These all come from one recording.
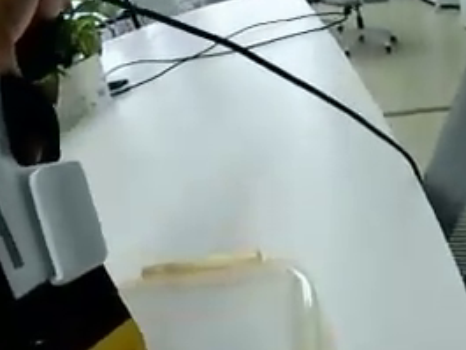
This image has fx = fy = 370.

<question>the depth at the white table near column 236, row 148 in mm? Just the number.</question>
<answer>410</answer>
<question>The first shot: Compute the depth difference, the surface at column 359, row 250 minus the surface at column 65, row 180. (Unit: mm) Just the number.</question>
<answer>147</answer>
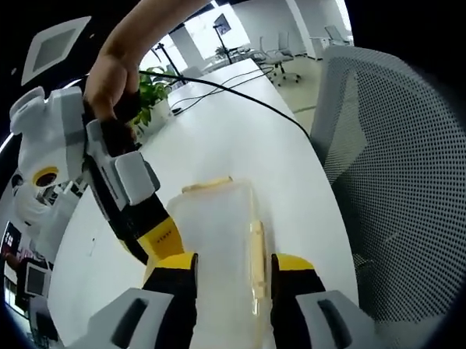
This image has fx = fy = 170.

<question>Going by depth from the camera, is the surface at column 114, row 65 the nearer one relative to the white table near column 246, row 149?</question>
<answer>yes</answer>
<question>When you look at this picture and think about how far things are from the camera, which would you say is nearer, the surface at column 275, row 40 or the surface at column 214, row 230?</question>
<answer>surface at column 214, row 230</answer>
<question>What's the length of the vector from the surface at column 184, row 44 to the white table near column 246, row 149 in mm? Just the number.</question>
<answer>5640</answer>
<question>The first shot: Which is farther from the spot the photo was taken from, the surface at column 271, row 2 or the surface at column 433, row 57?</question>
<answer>surface at column 433, row 57</answer>
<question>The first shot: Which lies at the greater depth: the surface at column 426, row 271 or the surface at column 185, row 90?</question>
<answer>surface at column 185, row 90</answer>
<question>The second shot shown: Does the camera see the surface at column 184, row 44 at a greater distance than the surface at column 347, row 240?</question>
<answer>yes</answer>
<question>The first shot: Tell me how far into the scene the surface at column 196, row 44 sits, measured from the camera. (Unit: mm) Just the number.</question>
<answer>942</answer>
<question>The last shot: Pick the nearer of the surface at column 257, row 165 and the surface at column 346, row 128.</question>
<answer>surface at column 346, row 128</answer>
